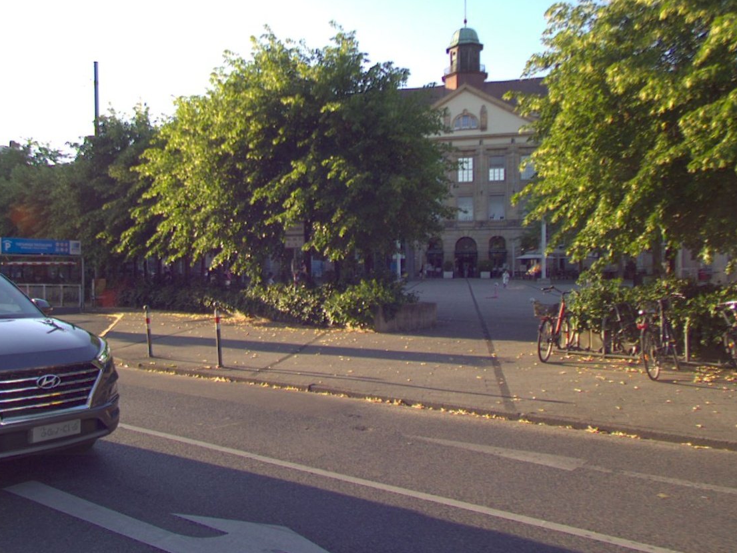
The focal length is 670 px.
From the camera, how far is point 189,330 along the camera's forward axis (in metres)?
17.3

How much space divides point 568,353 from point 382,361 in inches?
128

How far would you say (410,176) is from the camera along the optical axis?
1664cm

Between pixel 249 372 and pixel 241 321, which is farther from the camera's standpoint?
pixel 241 321

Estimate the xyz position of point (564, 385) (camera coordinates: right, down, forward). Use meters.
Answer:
(2.51, 1.39, 9.28)

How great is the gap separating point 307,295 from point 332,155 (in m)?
3.67

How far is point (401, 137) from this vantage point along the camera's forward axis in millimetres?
16141

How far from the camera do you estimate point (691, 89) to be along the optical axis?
10.4m

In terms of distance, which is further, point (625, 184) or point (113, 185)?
point (113, 185)

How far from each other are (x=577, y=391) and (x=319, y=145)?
9.77m

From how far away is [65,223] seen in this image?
31.1 metres

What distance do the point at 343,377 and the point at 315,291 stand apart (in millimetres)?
9226

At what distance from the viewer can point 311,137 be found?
16581 millimetres

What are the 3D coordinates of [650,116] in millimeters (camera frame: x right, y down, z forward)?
(4540, -2564, 11799)

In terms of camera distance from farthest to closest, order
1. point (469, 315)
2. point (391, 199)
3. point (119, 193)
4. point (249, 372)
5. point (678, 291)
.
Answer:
point (119, 193) → point (469, 315) → point (391, 199) → point (678, 291) → point (249, 372)

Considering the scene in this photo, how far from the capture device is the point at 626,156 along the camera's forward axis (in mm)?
11582

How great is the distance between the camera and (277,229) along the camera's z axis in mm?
18647

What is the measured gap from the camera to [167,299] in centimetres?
2381

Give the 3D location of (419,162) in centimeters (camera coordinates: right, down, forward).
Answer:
(133, -300, 1842)

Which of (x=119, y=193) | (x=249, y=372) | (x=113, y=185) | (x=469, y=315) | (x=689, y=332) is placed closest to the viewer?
(x=249, y=372)

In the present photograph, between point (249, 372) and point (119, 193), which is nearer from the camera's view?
point (249, 372)

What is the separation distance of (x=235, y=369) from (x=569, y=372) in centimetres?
503

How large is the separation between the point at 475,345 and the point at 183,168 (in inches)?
397
